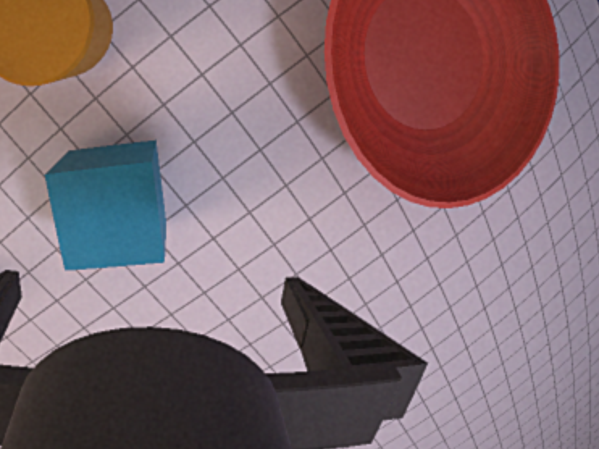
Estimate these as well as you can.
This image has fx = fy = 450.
I'd like to know which is nearer the camera: the cylinder at 41,25 or the bowl at 441,58. Reply in plain English.
Answer:
The nearer to the camera, of the cylinder at 41,25 and the bowl at 441,58, is the cylinder.
What's the distance to point 544,176 from the camera position (inches)? Reply in plain English.
Answer:
From where the picture was taken, point 544,176 is about 10.7in away.
Order point 276,26 and the cube at 108,205 by distance to the camera: which is closest? Reply in plain English.
Answer:
Point 276,26 and the cube at 108,205 differ in depth, and the closer of them is the cube at 108,205.
Which of point 441,110 and point 241,4 is the camera farther from? Reply in plain English.
Answer:
Given point 441,110 and point 241,4, the farther one from the lens is point 441,110.
For point 8,254 and point 102,230, which is farther from the camera? Reply in plain English.
Answer:
Between point 8,254 and point 102,230, the greater distance from the camera belongs to point 8,254.
What's the range from the camera to point 262,285 (inches)? Reply in plain English.
Answer:
The distance between the lens and point 262,285 is 9.6in.
How long would a straight line from the cube at 108,205 to the cylinder at 41,25 be (inches)? Reply in plain English.
Answer:
Measured in 3D, the distance from the cube at 108,205 to the cylinder at 41,25 is 2.9in.
Between point 241,4 and the bowl at 441,58, how far is it (inches)? Reply in plain English.
Answer:
The Euclidean distance from the bowl at 441,58 to point 241,4 measures 4.2in.
